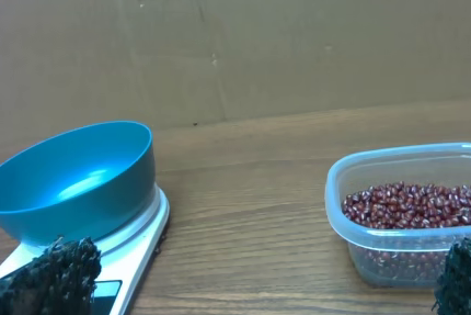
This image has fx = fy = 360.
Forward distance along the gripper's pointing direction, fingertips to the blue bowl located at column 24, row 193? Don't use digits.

Twenty-five centimetres

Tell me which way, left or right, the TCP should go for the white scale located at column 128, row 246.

Left

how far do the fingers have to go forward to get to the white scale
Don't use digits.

Twenty centimetres

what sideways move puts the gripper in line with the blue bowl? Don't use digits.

Left twenty-seven centimetres

